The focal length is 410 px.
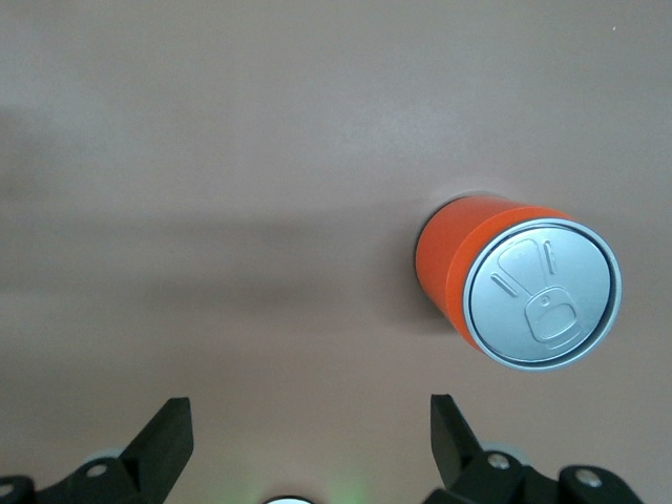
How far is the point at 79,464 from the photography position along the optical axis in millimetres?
682

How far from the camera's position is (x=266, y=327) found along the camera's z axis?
2.081 feet

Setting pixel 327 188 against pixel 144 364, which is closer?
pixel 327 188

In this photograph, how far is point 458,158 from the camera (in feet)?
1.91

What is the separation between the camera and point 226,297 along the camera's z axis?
624 millimetres

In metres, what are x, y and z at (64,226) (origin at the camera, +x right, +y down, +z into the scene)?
(-0.408, -0.041, 0.600)

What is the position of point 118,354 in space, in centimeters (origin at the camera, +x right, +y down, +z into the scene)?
(-35.1, 16.1, 64.3)

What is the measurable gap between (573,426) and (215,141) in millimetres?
729

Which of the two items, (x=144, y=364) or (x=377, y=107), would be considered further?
(x=144, y=364)

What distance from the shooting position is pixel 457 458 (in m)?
0.12

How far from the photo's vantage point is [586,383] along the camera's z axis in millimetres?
654

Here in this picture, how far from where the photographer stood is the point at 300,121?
1.873ft

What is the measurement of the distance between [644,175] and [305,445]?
0.67 meters

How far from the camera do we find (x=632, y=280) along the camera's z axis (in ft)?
2.03

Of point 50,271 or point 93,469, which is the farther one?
point 50,271

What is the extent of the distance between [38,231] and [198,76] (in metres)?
0.34

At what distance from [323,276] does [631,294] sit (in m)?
0.48

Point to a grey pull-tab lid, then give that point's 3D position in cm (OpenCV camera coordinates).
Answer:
(545, 295), at (21.2, 4.3, 41.5)
